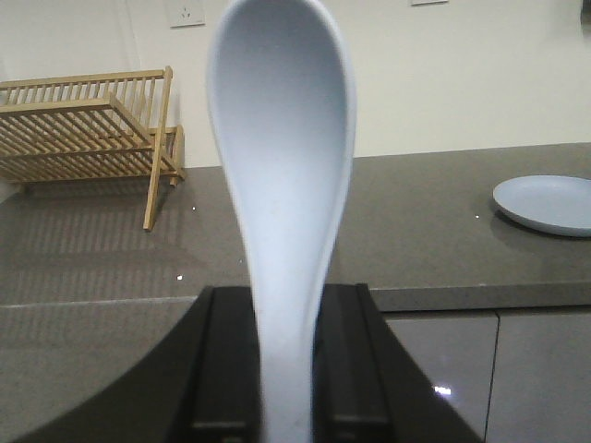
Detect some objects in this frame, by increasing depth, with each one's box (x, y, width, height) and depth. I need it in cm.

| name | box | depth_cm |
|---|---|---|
| white plate | [493, 175, 98, 62] | 84.7 |
| wooden dish rack | [0, 66, 185, 165] | 86.3 |

